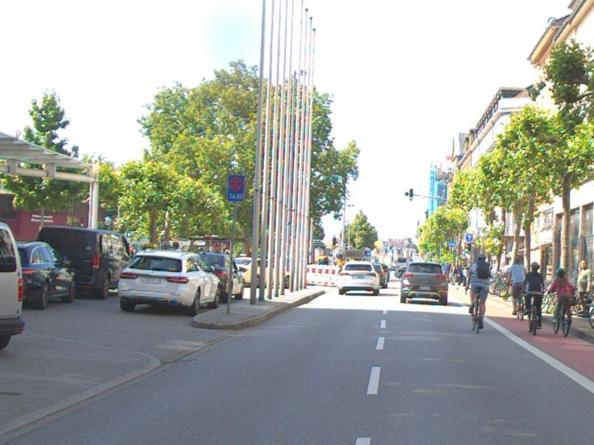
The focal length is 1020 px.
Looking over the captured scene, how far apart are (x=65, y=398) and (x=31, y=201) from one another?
31.3 metres

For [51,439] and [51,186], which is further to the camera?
[51,186]

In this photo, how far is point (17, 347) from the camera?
15956 millimetres

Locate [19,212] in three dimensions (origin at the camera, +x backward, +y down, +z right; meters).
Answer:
(-44.38, -0.37, -11.51)

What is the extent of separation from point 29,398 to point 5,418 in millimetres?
1210

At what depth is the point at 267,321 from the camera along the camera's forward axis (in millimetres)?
25985

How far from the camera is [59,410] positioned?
34.6 feet

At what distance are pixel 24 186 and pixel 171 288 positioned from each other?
18.8 metres

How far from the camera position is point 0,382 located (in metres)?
12.4

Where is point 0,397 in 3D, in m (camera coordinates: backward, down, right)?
(-11.12, 1.77, -3.09)

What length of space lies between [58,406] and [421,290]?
26.8 metres

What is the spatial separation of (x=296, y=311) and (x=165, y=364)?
1585cm

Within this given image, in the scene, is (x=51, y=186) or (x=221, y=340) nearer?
(x=221, y=340)

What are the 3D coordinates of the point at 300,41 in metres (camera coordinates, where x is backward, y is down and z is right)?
(-42.08, -7.02, 0.16)

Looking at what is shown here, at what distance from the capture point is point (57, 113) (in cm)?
4177

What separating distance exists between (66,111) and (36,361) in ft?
93.0

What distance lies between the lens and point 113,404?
11.2 metres

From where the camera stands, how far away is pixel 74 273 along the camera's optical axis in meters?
28.3

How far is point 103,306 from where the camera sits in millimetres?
27729

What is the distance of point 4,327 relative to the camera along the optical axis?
1444 centimetres

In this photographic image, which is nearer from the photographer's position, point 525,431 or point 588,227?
point 525,431

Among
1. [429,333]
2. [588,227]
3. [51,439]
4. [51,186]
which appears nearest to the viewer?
[51,439]

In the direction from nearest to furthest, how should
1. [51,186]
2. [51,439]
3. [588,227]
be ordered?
1. [51,439]
2. [51,186]
3. [588,227]
